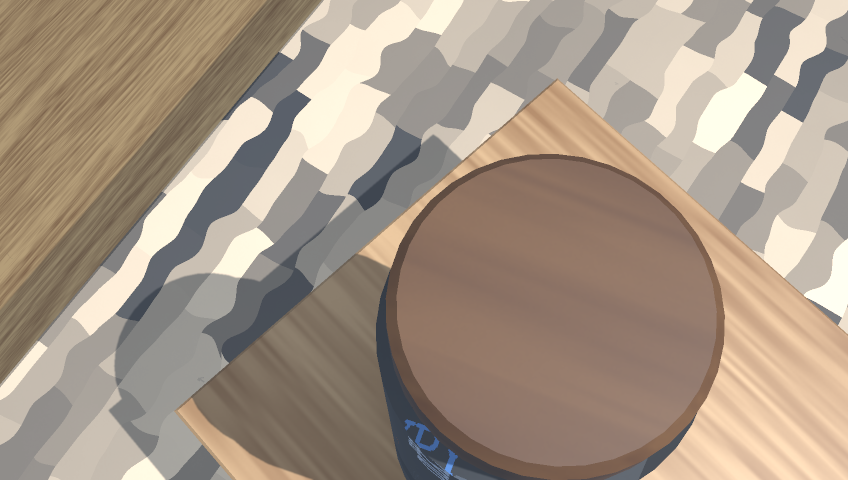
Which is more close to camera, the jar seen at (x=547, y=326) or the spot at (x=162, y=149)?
The jar seen at (x=547, y=326).
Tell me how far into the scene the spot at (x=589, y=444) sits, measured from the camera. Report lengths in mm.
157 millimetres.
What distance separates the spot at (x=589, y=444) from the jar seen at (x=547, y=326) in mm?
21 millimetres.
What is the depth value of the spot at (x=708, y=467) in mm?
291 millimetres.
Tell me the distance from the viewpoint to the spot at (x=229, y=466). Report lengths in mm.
292 millimetres.
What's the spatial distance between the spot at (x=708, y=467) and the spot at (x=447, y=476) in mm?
141 millimetres.
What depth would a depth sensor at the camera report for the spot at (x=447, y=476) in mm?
181 millimetres.
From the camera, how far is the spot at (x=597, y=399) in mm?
160 millimetres.
